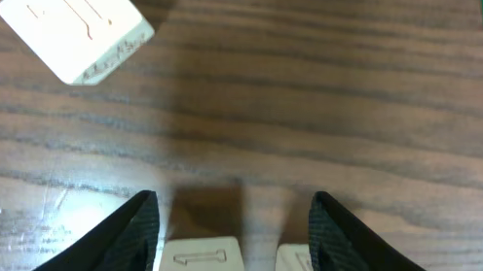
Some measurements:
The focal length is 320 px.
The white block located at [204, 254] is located 3 centimetres from the end effector's fingertips.
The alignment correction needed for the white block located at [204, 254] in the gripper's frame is 1 centimetre to the left and 3 centimetres down.
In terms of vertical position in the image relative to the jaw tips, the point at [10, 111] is further up.
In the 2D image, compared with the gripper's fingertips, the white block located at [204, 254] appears lower.
